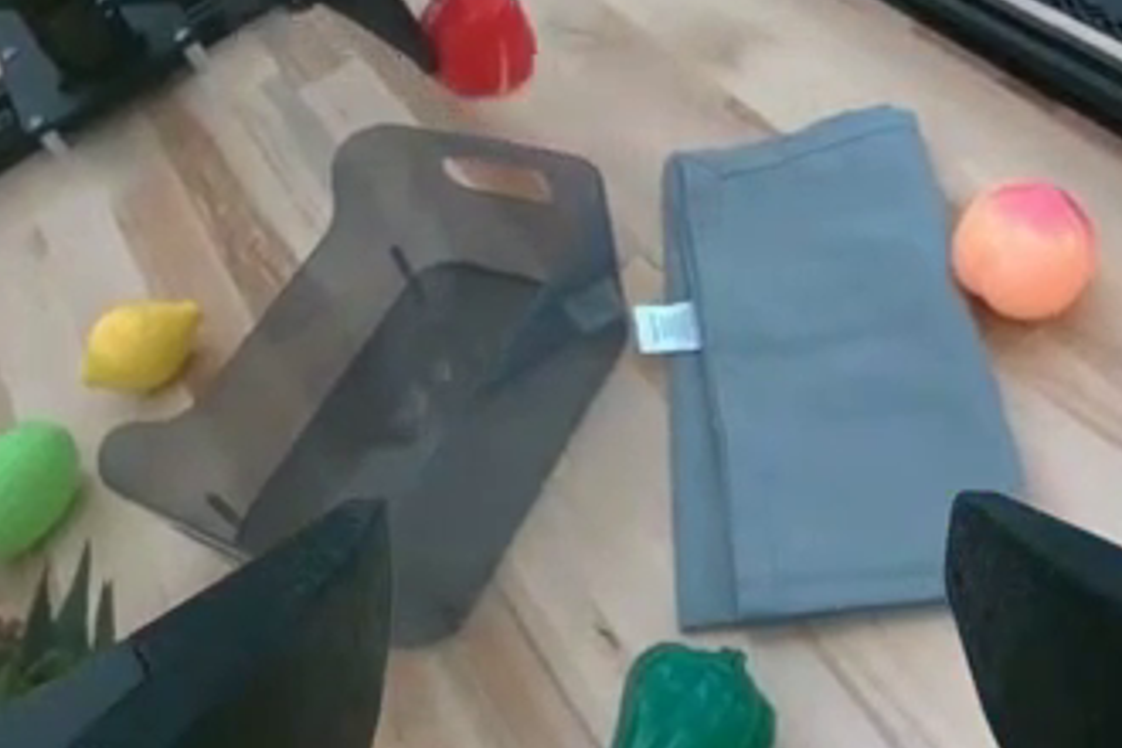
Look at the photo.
Q1. Between the pink-orange peach and the grey-blue cloth at x=841, y=426, which one is actually smaller?
A1. the pink-orange peach

Q2. Getting the yellow lemon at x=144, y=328 to the pink-orange peach means moving it which way on screen, right or left?
A2. right

Q3. Based on the image, is the yellow lemon less than 6 centimeters across?
A3. yes

Q4. Vertically in the image, from the pink-orange peach to the grey-blue cloth at x=841, y=426: up or down?
A4. down

Q5. Horizontal direction for moving the pink-orange peach to the grey-blue cloth at x=841, y=426? (left/right)
A5. left

